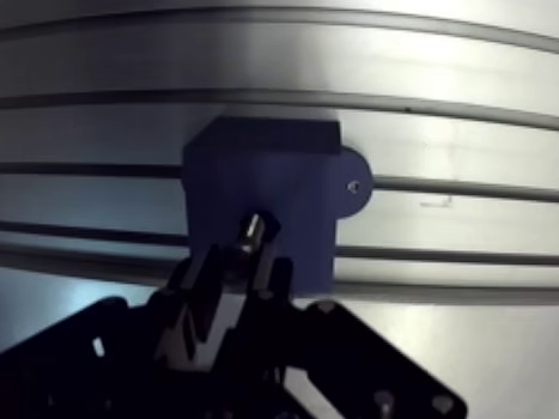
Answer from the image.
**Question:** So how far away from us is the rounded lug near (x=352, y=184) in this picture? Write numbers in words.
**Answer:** Twenty-seven centimetres

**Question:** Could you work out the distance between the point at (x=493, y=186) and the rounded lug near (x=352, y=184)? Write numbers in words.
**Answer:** Ten centimetres

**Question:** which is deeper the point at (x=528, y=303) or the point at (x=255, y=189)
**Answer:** The point at (x=528, y=303)

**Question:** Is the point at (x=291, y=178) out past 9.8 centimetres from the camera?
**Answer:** Yes

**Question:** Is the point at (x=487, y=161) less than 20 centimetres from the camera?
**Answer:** No

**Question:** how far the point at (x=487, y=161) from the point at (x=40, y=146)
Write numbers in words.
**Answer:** Thirty-one centimetres

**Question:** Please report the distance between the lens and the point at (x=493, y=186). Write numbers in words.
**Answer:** Twenty-eight centimetres

